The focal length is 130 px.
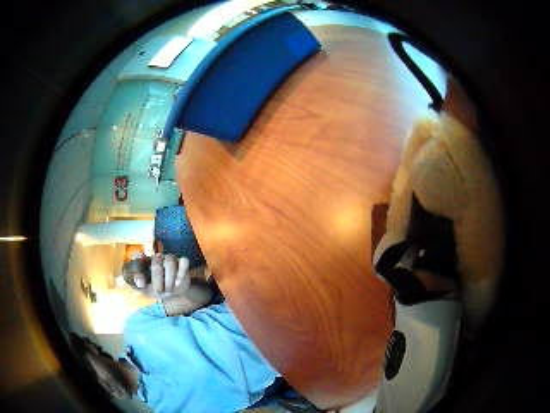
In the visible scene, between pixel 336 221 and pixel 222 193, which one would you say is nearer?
pixel 336 221

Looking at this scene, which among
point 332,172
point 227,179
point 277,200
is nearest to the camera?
point 332,172

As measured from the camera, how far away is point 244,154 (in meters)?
0.156

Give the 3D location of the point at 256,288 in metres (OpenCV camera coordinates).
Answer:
(-0.023, 0.068, 0.160)

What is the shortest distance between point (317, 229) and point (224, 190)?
15.8cm

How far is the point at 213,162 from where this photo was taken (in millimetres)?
214

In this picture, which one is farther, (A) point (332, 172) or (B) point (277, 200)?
(B) point (277, 200)

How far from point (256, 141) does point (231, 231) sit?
0.127 meters

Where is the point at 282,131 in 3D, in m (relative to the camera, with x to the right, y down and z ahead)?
(0.009, -0.111, 0.116)

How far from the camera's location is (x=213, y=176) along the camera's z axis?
214 mm

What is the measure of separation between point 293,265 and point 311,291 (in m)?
0.030

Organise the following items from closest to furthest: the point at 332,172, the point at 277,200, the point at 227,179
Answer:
the point at 332,172 < the point at 277,200 < the point at 227,179

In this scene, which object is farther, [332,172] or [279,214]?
[279,214]

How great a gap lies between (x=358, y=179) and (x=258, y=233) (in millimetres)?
112

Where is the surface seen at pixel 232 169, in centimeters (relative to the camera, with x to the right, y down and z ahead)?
(-6.2, -9.7, 17.4)

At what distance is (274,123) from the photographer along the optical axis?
0.121 meters

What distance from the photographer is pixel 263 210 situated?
142mm

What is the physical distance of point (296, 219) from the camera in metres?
0.117

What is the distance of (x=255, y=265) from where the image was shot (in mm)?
158

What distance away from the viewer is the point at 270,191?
134 millimetres

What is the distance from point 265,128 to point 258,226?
12.2 cm

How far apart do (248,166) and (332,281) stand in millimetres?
160

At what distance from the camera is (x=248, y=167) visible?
0.502ft
